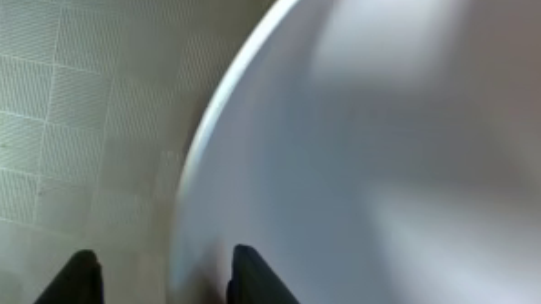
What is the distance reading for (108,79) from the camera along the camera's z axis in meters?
0.116

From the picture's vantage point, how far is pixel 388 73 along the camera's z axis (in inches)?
4.49

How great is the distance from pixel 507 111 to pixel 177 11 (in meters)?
0.064

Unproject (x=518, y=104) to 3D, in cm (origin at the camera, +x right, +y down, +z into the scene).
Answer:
(4.5, -0.9, 11.9)

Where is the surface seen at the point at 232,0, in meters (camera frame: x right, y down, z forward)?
(-0.007, -0.029, 0.112)

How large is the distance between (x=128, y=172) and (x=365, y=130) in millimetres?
49

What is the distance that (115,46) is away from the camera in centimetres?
11.3

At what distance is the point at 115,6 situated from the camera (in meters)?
0.110

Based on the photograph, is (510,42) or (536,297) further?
(536,297)

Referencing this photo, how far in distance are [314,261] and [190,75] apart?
0.044 meters

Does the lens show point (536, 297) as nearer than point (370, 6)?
No

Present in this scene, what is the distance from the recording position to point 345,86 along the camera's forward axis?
114mm

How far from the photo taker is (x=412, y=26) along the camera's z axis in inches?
4.35

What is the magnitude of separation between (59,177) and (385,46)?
0.071m

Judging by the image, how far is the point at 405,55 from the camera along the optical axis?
0.371 ft

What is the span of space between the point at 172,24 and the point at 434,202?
0.204 feet

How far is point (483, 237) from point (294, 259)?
3.8 cm

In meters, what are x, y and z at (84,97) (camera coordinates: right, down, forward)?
(-0.038, -0.011, 0.117)

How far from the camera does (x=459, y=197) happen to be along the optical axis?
0.413ft

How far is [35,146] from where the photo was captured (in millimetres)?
120

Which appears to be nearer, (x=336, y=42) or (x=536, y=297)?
(x=336, y=42)
